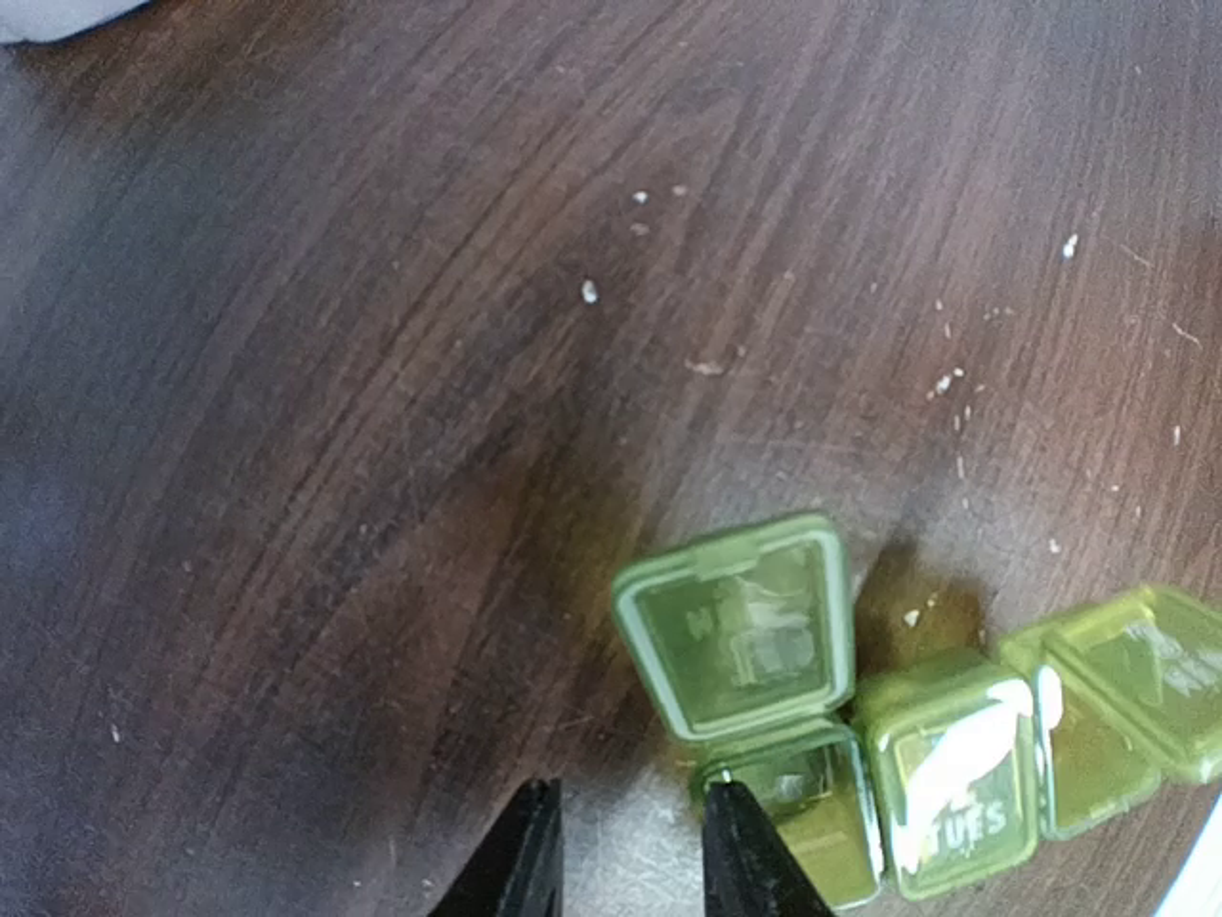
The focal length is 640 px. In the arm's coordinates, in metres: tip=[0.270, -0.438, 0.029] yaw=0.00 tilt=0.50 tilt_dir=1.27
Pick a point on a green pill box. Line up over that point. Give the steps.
Green pill box: pixel (948, 726)
Spot straight below the gripper: (617, 766)
Offset right in the image ≈ 0.045 m
Offset up in the image ≈ 0.016 m
Image right, in the arm's axes = (cos(yaw), sin(yaw)) = (cos(0.00), sin(0.00)) = (1.000, 0.000)
Image up, in the arm's axes = (-sin(yaw), cos(yaw)) = (0.000, 1.000)
Move = offset right · image right + offset up · image up = 0.045 · (1.000, 0.000) + 0.016 · (0.000, 1.000) = (0.045, 0.016) m
Goal = tip + move = (0.270, -0.438) + (0.045, 0.016) = (0.315, -0.422) m
Distance to move = √(0.045² + 0.016²) = 0.048 m
Already lined up (within 0.02 m)? 0.048 ≥ 0.02, so no
